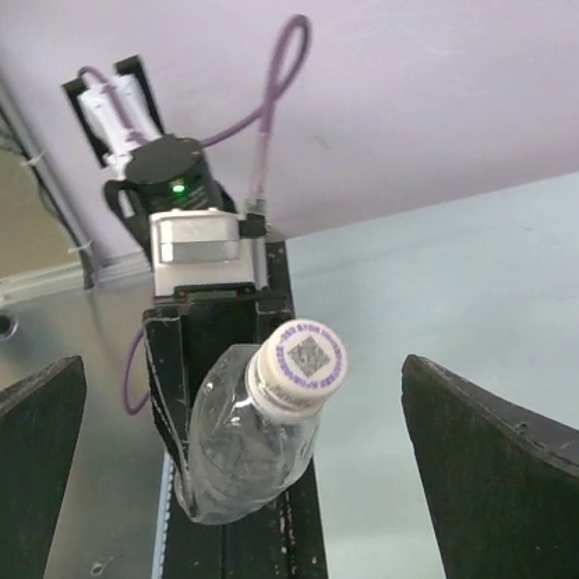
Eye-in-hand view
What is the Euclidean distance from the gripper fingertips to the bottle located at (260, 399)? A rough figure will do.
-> 2 inches
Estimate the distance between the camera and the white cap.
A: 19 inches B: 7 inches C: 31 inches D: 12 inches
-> B
